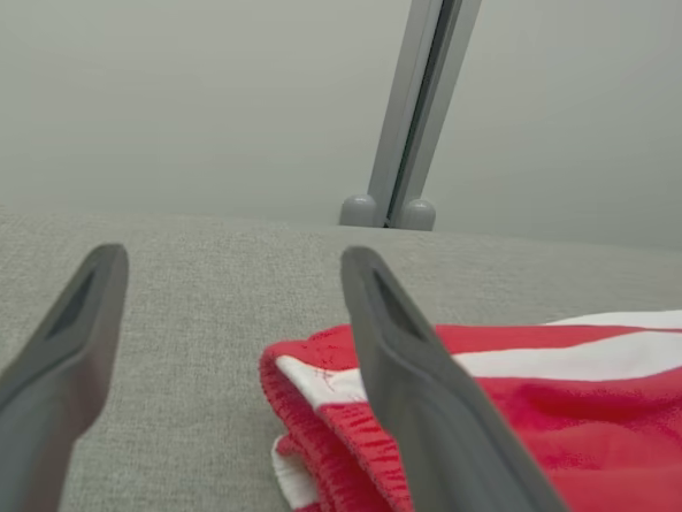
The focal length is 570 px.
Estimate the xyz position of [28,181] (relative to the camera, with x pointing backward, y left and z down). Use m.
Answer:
(-0.605, 0.363, -0.086)

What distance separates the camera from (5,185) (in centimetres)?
60.0

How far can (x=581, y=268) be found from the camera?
14.01 inches

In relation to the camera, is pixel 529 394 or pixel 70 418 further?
pixel 529 394

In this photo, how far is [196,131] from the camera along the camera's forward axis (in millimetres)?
597

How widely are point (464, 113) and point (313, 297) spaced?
0.412 meters

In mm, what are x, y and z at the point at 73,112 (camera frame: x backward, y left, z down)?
(-567, 289, -156)

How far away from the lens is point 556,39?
59.1 centimetres

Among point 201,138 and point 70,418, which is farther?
point 201,138

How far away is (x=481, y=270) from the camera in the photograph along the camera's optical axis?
1.099 ft

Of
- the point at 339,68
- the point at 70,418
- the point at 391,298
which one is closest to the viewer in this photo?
the point at 70,418

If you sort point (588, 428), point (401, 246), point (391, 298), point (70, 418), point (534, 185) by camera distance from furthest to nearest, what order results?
point (534, 185) > point (401, 246) > point (588, 428) > point (391, 298) > point (70, 418)

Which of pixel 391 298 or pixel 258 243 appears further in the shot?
pixel 258 243

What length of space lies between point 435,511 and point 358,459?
3.91 inches

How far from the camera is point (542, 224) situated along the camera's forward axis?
71.4 centimetres

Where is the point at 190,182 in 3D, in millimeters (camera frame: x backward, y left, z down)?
(-630, 173, -85)

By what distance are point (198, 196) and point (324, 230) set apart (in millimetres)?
333

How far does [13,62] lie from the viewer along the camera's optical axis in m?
0.530

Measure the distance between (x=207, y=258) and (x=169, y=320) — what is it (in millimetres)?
60

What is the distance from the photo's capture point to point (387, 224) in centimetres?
70.0

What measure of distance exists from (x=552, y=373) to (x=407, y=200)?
0.463 m

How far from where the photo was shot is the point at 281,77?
57.6cm

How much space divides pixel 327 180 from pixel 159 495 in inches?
19.79
